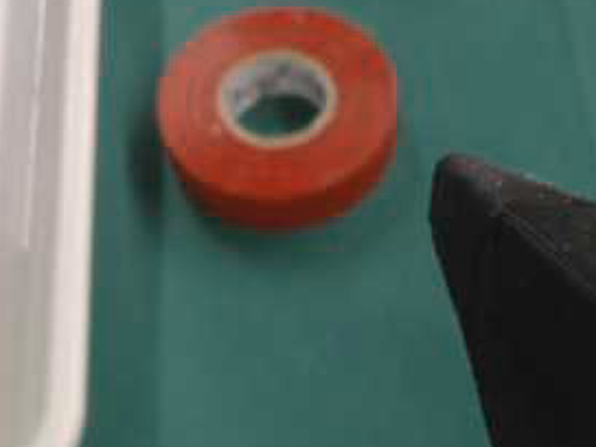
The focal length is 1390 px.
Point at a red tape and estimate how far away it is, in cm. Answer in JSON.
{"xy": [301, 178], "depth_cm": 41.3}
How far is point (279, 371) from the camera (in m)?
0.396
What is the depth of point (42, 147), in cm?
45.3
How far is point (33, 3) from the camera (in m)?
0.494
